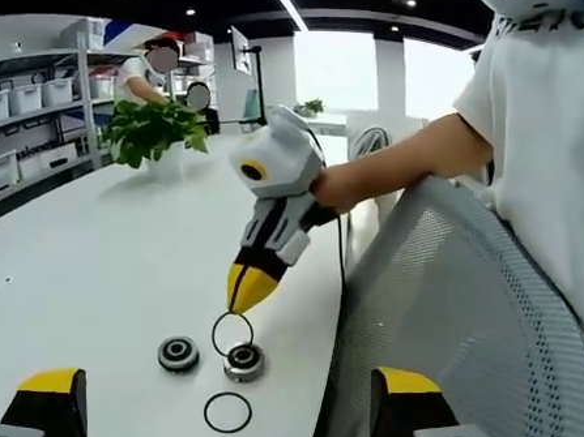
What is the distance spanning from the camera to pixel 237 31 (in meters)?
1.844

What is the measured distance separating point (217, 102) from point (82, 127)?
3485 mm

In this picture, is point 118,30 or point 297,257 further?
point 118,30

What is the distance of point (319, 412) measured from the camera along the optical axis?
0.693ft

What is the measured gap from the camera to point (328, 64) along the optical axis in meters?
5.095

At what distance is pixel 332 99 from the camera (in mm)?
5352

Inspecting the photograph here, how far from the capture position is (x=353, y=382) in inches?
9.45

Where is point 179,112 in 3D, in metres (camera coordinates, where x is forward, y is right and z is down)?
(0.820, -0.356, -0.362)

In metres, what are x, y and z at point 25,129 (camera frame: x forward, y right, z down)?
(1.601, -2.426, -0.970)

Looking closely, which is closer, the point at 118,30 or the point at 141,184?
the point at 141,184

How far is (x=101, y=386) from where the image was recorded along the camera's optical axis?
19.4 centimetres

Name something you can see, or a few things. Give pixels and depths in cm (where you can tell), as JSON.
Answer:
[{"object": "thin black rubber ring", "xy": [218, 331]}, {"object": "potted plant", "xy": [148, 132], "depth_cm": 76.9}]

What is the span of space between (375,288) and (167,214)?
0.489 metres

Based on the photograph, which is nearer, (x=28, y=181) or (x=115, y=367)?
(x=115, y=367)

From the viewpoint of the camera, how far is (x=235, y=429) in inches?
7.25

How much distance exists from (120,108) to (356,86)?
5.365 metres

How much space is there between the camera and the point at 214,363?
0.251 m

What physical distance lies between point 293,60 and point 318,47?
2.007 ft
